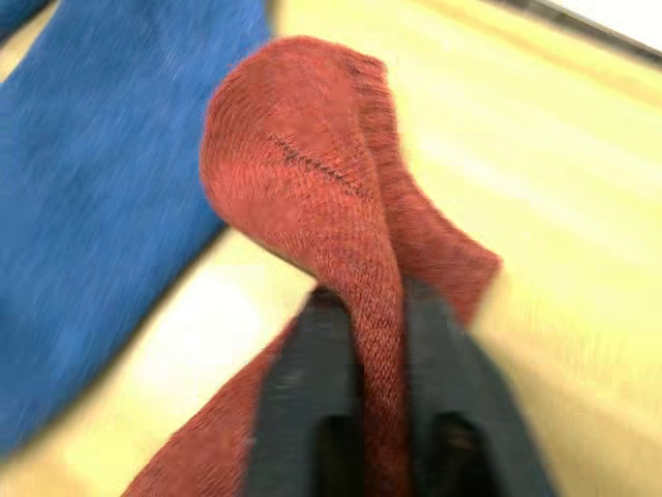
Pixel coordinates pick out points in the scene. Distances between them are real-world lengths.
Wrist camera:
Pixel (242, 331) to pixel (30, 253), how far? 6.0 centimeters.
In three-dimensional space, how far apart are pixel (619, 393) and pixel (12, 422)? 14.3 centimeters.
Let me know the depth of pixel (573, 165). 11.8 centimeters.
